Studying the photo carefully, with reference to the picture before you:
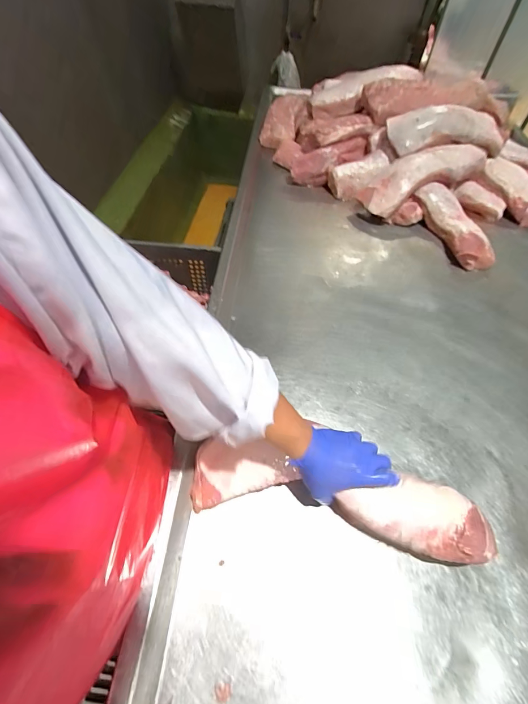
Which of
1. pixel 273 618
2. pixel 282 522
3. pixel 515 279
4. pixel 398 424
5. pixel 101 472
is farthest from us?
pixel 515 279

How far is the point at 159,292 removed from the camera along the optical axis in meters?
0.283

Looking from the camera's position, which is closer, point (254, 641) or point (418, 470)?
point (254, 641)

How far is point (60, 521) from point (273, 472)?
30.1 cm

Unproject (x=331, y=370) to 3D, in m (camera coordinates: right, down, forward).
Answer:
(0.137, 0.039, 0.655)

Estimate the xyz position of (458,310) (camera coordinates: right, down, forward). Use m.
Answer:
(0.483, -0.103, 0.796)

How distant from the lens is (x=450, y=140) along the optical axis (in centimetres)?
99.2

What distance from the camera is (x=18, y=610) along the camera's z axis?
0.661 feet

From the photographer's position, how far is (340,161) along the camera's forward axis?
106.1cm

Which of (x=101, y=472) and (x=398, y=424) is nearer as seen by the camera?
(x=101, y=472)

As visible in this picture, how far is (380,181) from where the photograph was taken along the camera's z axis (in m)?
0.970

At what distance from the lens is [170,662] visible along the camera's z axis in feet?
1.281

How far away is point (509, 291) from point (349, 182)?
0.562m

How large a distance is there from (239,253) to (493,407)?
2.198ft

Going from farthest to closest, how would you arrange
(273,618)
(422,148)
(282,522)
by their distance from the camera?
(422,148), (282,522), (273,618)

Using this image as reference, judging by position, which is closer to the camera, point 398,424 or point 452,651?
point 452,651

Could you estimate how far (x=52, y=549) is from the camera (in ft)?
0.767

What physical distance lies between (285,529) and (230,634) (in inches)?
5.70

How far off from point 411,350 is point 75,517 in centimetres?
66.8

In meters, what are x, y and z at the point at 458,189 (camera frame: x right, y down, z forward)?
(0.645, -0.538, 1.062)

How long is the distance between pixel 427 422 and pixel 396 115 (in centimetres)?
102.7

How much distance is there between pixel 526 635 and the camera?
428 mm

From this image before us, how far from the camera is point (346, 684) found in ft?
1.285
